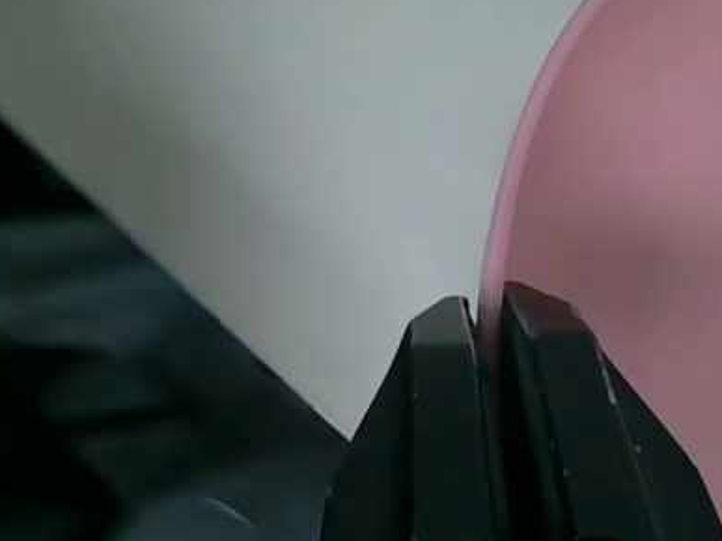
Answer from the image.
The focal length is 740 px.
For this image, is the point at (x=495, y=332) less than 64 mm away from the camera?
no
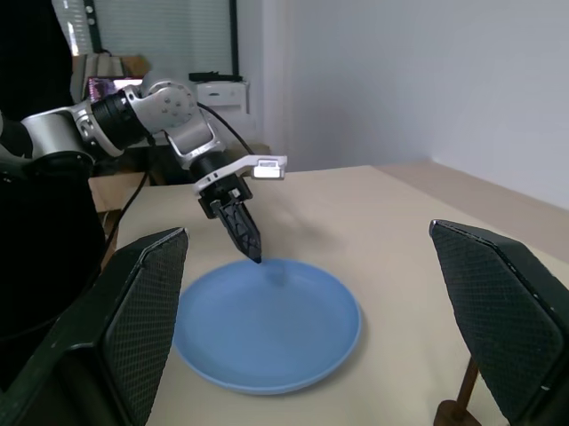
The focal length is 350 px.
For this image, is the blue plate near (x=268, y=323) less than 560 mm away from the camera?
yes
